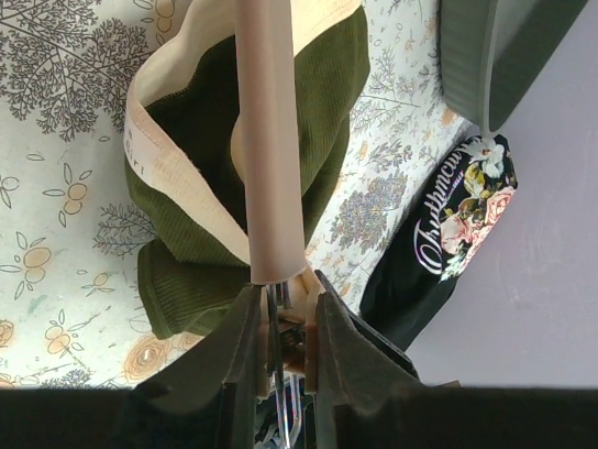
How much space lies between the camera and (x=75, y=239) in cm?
23.7

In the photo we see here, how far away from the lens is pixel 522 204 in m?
0.704

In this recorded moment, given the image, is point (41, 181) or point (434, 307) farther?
point (434, 307)

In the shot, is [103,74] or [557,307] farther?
[557,307]

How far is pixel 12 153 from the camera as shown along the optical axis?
0.194m

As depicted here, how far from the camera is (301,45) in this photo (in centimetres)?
26.6

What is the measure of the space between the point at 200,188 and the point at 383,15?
0.257 metres

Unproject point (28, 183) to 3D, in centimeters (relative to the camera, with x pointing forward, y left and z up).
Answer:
(20.5, 11.8, 1.8)

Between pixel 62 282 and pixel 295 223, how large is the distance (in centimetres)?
16.5

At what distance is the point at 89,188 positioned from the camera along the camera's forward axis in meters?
0.230

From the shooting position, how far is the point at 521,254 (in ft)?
2.326

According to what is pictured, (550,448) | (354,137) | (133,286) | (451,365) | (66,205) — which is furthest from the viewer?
(451,365)

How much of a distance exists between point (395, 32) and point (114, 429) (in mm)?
409

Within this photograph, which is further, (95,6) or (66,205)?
(66,205)

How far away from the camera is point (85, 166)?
0.732 feet

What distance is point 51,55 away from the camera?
189 millimetres

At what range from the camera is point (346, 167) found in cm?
43.2

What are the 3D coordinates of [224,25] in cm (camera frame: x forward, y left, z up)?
(25.0, 3.9, 10.4)

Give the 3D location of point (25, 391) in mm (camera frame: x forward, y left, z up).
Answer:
(34, 20, -12)

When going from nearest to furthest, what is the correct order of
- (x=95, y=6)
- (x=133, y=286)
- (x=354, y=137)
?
(x=95, y=6)
(x=133, y=286)
(x=354, y=137)

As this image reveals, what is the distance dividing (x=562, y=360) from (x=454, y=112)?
1.367ft

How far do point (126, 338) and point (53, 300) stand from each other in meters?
0.069

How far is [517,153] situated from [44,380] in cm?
67.1
